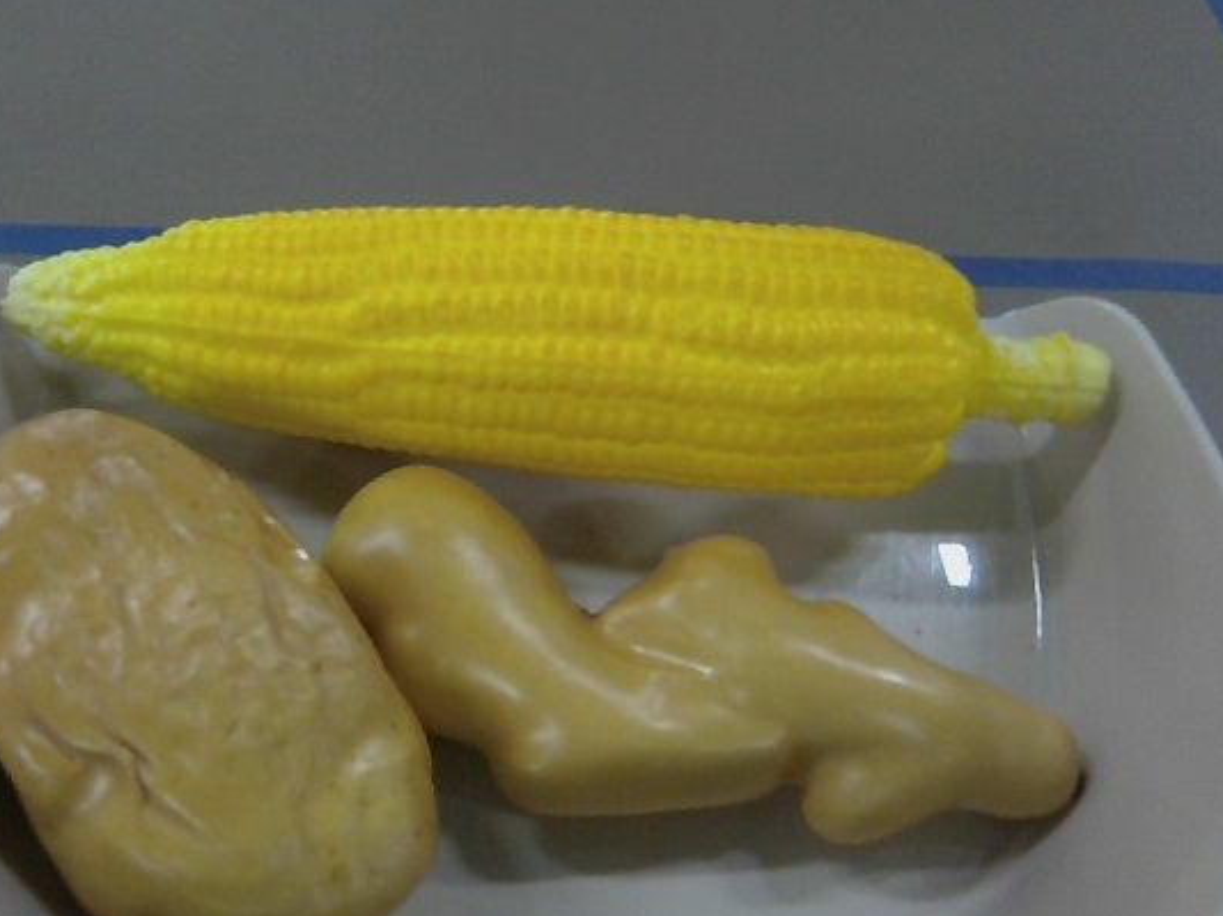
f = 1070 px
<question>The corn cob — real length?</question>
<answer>around 199 millimeters</answer>
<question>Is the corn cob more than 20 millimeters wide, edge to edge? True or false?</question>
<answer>true</answer>
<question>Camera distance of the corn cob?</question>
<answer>That's 178 millimeters.</answer>
